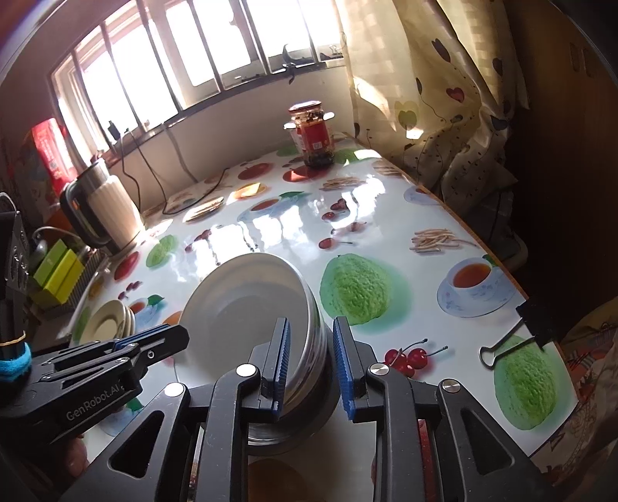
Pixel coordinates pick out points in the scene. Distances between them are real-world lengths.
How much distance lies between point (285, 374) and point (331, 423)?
11.2cm

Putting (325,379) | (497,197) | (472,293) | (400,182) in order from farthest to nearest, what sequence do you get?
(497,197), (400,182), (472,293), (325,379)

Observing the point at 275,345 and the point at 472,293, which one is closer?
the point at 275,345

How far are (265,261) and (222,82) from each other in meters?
0.647

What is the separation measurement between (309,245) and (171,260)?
0.250 m

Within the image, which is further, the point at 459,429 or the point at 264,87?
the point at 264,87

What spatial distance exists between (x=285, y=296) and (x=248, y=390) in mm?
80

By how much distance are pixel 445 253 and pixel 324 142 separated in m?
0.315

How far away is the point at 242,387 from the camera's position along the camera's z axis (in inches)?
2.71

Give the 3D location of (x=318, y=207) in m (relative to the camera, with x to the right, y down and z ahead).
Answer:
(0.015, -0.084, 0.355)

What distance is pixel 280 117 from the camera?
58.1cm

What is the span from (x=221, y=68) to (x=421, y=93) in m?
0.563

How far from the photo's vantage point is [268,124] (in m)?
0.588

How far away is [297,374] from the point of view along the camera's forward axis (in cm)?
10.5

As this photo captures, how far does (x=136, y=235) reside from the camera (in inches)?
18.58

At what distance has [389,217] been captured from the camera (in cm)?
29.5

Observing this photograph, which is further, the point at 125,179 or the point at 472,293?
the point at 125,179

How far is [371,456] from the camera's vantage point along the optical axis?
0.126 metres

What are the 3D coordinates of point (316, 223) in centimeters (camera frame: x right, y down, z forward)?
(1.1, -5.4, 32.7)

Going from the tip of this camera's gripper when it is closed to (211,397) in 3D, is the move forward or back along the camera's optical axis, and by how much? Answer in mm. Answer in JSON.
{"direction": "back", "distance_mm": 65}

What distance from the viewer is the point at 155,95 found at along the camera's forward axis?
46.2 centimetres

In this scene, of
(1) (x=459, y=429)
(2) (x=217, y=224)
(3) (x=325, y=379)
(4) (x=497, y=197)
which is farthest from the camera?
(4) (x=497, y=197)

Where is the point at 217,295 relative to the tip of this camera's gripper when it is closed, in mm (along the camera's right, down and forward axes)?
(-67, -13, 33)

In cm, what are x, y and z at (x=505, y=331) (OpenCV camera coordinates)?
(17.8, 6.3, 15.4)

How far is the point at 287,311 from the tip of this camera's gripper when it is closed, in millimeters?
22

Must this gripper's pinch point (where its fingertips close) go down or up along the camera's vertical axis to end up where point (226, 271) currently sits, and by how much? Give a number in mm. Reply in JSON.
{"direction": "up", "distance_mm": 30}

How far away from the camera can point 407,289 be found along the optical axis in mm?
218
